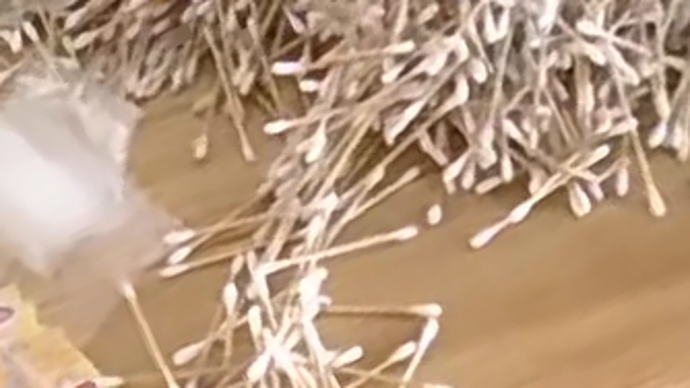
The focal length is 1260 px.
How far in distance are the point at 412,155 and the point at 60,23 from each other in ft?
0.590

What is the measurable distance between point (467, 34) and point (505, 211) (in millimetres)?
80

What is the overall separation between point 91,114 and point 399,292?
0.542ft

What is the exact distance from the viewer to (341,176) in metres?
0.563

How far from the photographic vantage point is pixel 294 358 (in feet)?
1.664

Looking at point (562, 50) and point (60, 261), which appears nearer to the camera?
point (60, 261)

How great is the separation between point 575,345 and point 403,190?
99 mm

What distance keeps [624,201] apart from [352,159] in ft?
0.405

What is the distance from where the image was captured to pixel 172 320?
522 mm

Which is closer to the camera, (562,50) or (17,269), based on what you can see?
(17,269)

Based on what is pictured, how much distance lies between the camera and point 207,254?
1.785 ft

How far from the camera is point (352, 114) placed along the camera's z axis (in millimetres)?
564

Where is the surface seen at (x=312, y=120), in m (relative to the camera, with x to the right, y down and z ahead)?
(-0.015, -0.033, 0.566)

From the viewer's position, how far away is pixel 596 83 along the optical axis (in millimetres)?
593

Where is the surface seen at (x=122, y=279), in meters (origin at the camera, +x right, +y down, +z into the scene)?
(-0.095, 0.037, 0.528)

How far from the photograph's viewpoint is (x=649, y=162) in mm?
591

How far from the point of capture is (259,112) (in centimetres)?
59.2

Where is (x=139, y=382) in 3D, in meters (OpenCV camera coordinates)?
(-0.084, 0.078, 0.508)

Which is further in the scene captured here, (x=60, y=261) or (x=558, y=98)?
(x=558, y=98)

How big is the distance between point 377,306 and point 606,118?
0.474 ft

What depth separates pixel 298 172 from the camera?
22.23 inches
